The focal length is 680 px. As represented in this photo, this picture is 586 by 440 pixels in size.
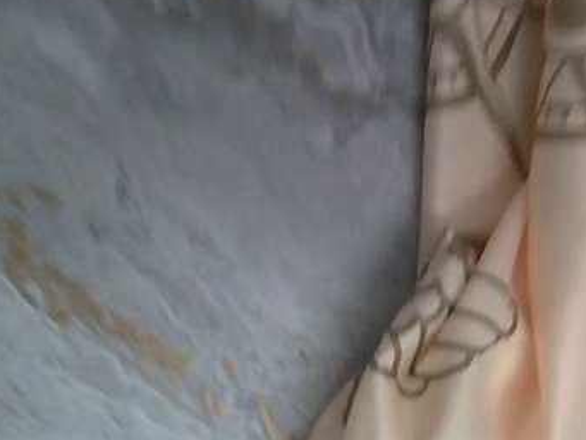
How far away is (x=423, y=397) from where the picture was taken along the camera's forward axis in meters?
0.161

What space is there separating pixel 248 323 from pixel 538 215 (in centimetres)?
8.1

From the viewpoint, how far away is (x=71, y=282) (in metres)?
0.152

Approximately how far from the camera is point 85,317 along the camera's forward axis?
15.3 cm

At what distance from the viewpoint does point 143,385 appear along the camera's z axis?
159 millimetres

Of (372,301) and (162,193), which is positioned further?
(372,301)

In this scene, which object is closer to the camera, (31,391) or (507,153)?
(31,391)

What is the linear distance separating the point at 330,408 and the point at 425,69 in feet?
0.305

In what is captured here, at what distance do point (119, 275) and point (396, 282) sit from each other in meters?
0.072

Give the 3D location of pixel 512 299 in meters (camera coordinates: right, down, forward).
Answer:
(0.057, 0.021, 0.173)

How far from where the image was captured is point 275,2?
0.166 metres

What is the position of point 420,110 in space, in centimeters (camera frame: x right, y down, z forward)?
(3.4, -2.9, 18.1)

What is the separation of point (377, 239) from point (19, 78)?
9.5 cm

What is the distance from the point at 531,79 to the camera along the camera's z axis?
188mm

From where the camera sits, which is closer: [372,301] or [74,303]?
[74,303]

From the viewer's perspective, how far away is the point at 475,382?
166 mm

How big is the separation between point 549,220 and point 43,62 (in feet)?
0.424

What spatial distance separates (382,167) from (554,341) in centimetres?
6.4

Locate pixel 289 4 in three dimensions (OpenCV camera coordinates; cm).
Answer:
(-0.1, -5.3, 16.7)

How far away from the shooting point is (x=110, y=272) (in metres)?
0.155

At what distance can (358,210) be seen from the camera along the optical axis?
176 mm
